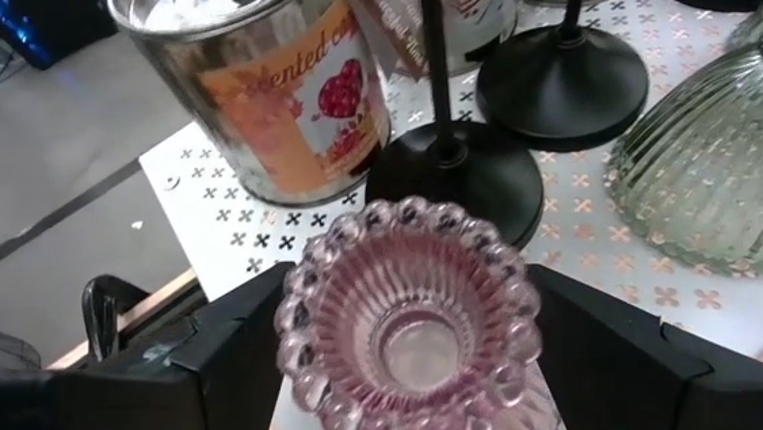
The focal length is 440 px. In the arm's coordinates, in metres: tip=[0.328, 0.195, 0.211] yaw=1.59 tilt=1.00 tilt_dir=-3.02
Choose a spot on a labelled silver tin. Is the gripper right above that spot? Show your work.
Labelled silver tin: at (273, 77)
Spot straight below the gripper: (410, 291)
Error right in the image ≈ -0.035 m
Error up in the image ≈ 0.061 m
Image right, in the arm's axes = (cos(yaw), sin(yaw)) = (cos(1.59), sin(1.59)) = (-0.019, 1.000)
Image up, in the arm's axes = (-sin(yaw), cos(yaw)) = (-1.000, -0.019)
Move = error right * image right + error up * image up = -0.035 * (-0.019, 1.000) + 0.061 * (-1.000, -0.019) = (-0.060, -0.036) m
New position = tip + move = (0.328, 0.195) + (-0.060, -0.036) = (0.268, 0.159) m
Distance to move = sqrt((-0.060)^2 + (-0.036)^2) = 0.070 m
Lined up (within 0.02 m)? 0.070 >= 0.02, so no
